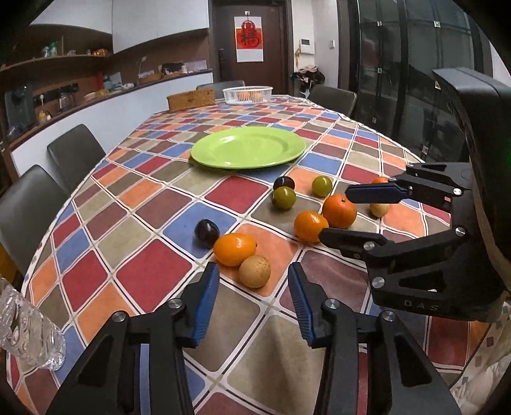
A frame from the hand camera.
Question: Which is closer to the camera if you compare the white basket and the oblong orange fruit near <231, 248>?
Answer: The oblong orange fruit

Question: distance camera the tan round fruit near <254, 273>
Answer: About 0.151 m

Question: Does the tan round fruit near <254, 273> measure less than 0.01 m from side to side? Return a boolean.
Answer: False

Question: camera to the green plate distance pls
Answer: About 0.380 m

